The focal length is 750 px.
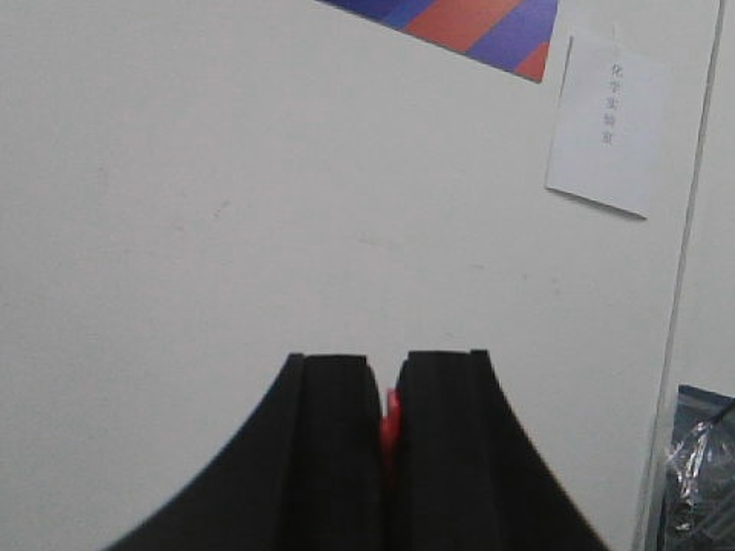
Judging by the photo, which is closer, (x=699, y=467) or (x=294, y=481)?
(x=294, y=481)

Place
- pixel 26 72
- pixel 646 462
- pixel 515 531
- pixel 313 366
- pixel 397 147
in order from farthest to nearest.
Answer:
pixel 646 462
pixel 397 147
pixel 26 72
pixel 313 366
pixel 515 531

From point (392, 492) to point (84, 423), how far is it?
1.05 metres

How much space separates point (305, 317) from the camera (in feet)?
3.76

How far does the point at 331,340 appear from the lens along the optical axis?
1156 mm

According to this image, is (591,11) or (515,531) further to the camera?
(591,11)

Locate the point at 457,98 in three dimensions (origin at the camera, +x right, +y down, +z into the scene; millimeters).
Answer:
(149, -294, 1236)

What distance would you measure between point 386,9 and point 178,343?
2.028ft

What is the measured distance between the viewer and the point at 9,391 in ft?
3.39

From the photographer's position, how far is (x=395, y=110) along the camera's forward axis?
120.5cm

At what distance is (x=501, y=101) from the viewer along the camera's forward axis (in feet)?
4.13

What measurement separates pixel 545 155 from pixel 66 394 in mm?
829

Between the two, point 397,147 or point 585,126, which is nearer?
point 397,147

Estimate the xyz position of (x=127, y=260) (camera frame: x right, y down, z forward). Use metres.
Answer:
(-0.338, -0.022, 1.083)

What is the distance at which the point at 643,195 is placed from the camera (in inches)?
52.19

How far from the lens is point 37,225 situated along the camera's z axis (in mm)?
1052

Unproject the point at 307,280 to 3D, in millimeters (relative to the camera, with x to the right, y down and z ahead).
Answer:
(-91, 8, 1151)

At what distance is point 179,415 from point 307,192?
0.37 m

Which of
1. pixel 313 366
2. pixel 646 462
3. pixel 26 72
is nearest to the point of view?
pixel 313 366

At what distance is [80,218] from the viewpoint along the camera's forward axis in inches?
42.06

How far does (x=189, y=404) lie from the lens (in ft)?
3.59

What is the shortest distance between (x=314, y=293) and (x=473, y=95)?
16.85 inches

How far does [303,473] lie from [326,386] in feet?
0.05
